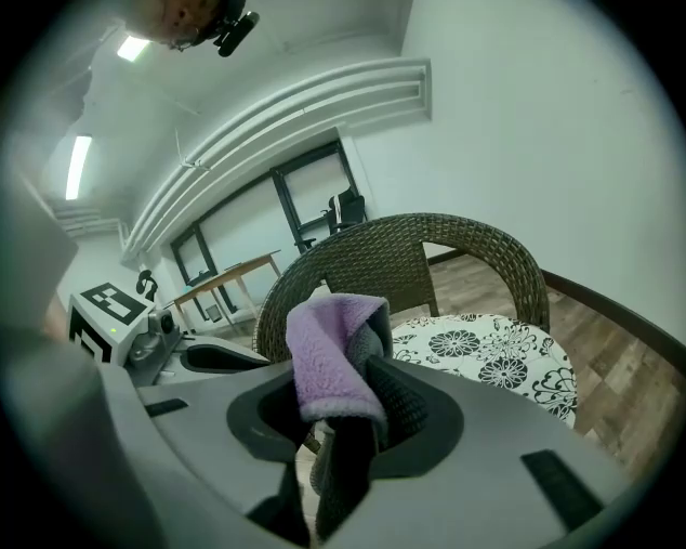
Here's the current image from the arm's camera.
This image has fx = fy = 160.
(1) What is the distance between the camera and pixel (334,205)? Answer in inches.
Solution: 69.2
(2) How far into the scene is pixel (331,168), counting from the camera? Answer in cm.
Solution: 183.6
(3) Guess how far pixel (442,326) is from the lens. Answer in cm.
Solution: 35.0
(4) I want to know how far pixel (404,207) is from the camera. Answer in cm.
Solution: 165.4
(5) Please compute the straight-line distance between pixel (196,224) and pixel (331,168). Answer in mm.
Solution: 2434
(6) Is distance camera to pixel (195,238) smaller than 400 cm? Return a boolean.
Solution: true
